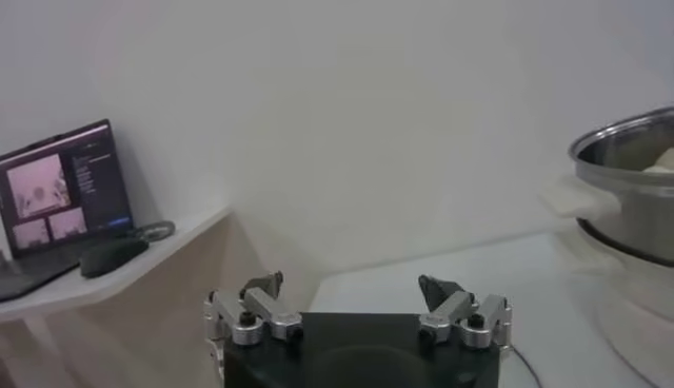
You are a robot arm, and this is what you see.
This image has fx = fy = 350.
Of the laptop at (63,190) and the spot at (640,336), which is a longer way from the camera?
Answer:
laptop at (63,190)
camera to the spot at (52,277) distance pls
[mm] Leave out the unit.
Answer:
555
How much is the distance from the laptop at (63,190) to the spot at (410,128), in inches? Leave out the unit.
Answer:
30.7
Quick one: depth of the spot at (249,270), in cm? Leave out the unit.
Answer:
78.6
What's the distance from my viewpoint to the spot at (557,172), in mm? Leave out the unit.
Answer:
627
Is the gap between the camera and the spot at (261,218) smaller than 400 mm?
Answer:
no
